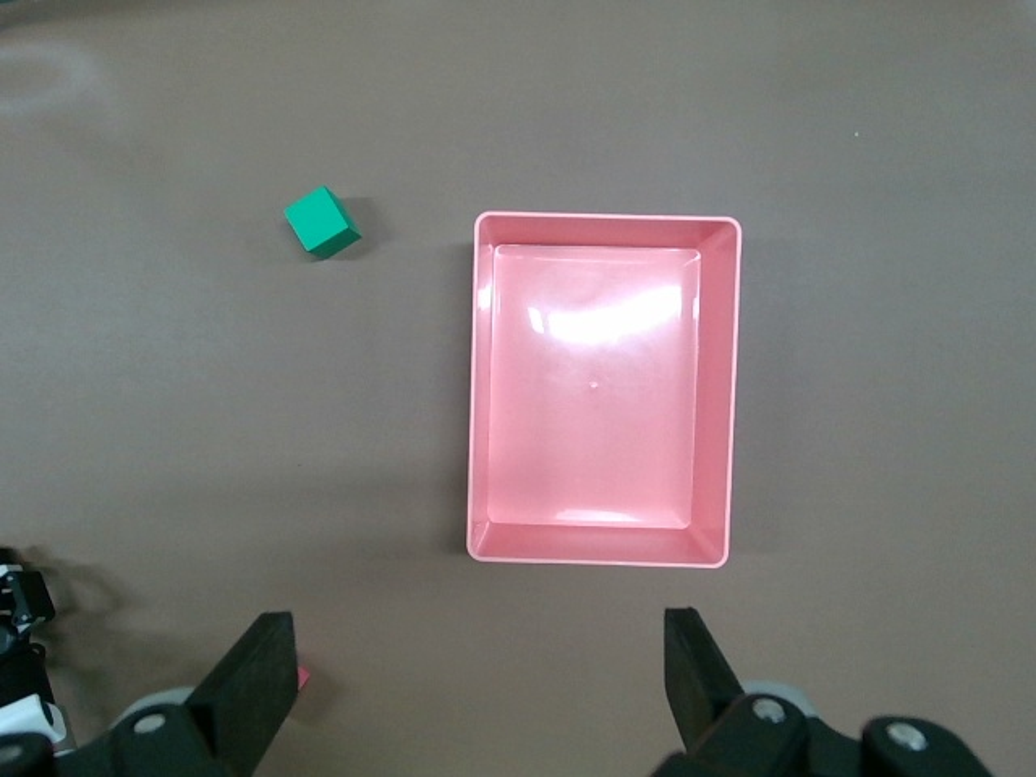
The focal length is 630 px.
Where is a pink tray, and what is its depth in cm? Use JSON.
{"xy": [606, 339], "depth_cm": 66.8}
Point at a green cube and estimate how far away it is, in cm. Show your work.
Location: (321, 222)
Edges: (306, 197), (337, 249)
Size in the image = √((337 − 306)² + (249 − 197)²) = 61 px
Actual size ≈ 5.9 cm
Distance from the camera = focal length × actual size ÷ size in the image = 630 × 5.9 ÷ 61 = 60.9 cm
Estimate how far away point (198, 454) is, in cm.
68.4
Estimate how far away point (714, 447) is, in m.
0.612
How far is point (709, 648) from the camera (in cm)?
12.5
